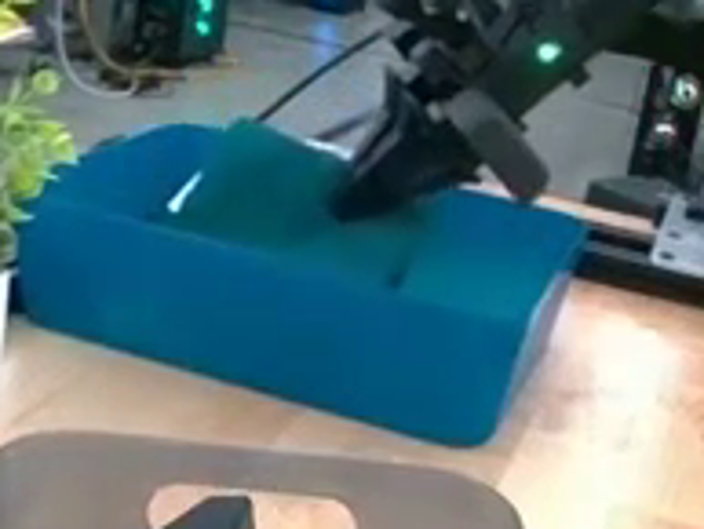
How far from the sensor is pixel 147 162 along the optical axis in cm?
68.2

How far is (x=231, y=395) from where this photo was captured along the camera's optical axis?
0.535 m

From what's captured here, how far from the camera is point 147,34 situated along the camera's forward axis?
15.450ft

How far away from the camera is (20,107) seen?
0.427 metres

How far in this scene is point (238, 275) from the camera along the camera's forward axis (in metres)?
0.521

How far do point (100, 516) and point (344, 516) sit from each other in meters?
0.068

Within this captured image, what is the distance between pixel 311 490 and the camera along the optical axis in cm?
32.7

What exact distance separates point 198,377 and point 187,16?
432.9 cm

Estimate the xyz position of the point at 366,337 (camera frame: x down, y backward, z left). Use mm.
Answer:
(32, -510, -7)

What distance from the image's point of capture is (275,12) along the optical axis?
547.6 centimetres

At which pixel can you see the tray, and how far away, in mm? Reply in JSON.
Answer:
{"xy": [326, 315], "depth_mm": 513}

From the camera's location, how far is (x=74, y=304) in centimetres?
56.1

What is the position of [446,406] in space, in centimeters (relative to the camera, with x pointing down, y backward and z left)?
(6.2, -51.1, -4.1)

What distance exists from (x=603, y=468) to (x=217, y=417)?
0.566 ft
